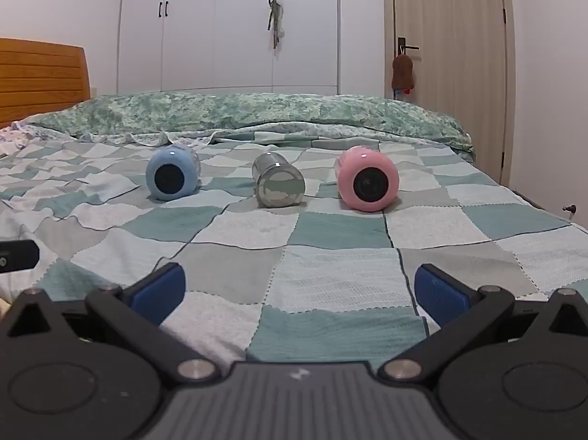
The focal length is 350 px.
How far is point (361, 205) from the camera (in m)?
0.43
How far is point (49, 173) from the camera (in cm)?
65.1
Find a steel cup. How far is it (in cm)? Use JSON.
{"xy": [278, 187], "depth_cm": 43.9}
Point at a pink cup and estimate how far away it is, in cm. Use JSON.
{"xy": [367, 183], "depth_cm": 42.2}
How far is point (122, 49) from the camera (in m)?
2.28
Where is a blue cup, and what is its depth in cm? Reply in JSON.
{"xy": [173, 178], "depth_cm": 47.1}
